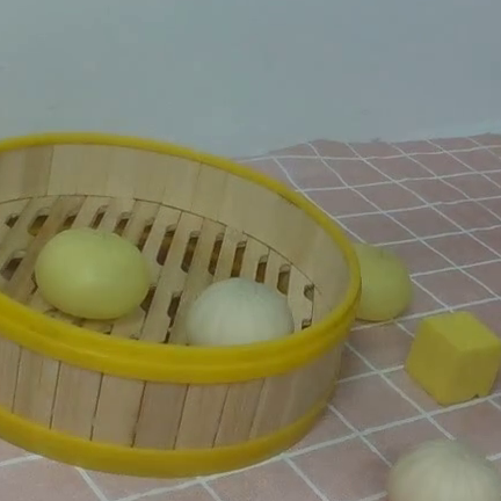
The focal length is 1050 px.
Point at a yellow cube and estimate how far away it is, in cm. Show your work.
Position in the image: (457, 353)
Edge pixels: (437, 402), (472, 314)
Apparent size = sqrt((472 - 437)**2 + (402 - 314)**2) = 95 px
Real size ~ 5.3 cm
Distance from the camera = focal length * real size / apparent size = 1050 * 5.3 / 95 = 58.6 cm
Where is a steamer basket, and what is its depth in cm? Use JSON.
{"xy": [122, 401], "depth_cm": 43.5}
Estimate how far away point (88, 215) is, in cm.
59.9
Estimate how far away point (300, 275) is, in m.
0.578
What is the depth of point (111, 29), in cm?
62.4
